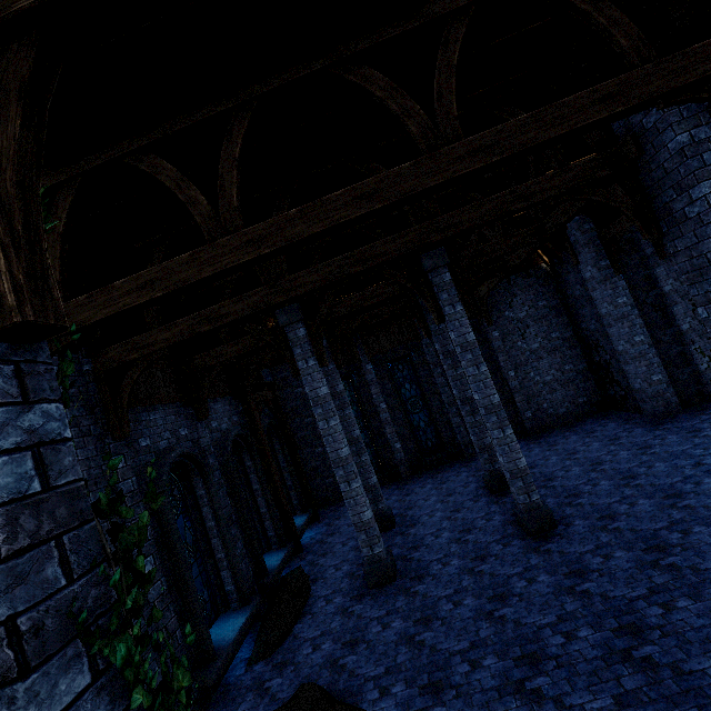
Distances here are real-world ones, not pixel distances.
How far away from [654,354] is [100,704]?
1625cm

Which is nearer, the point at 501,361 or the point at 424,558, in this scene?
the point at 424,558

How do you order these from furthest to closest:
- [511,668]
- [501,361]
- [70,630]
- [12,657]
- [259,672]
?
[501,361]
[259,672]
[511,668]
[70,630]
[12,657]

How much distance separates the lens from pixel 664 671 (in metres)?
4.46

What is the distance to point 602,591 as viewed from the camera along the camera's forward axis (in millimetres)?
6035

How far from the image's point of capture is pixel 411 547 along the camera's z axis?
32.6ft

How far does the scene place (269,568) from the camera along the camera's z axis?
34.0 feet

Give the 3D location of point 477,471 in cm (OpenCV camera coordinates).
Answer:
(481, 459, 1405)

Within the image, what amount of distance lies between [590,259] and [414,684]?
13830 millimetres

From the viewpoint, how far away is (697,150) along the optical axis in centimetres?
513

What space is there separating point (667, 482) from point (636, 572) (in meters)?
3.60

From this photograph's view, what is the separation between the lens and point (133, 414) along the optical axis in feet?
24.8

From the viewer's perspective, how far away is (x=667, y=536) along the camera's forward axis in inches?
267

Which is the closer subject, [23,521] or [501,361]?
[23,521]

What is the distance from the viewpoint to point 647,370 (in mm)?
12633

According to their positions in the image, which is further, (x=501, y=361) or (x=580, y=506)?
(x=501, y=361)

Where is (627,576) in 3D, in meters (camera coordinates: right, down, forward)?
(4.72, 3.83, 6.18)

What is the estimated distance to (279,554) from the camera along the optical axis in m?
11.1

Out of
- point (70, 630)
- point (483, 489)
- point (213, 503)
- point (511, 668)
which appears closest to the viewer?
point (70, 630)

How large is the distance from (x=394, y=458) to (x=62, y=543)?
16.0m

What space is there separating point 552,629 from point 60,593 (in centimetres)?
693

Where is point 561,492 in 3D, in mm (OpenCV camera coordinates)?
(5752, 3829, 9922)

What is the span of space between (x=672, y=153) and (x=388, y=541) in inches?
430
